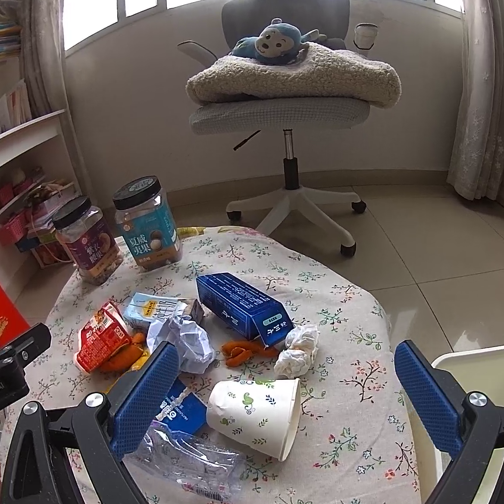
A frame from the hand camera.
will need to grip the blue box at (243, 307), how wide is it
around 6.1 centimetres
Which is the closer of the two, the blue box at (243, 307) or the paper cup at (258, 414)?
the paper cup
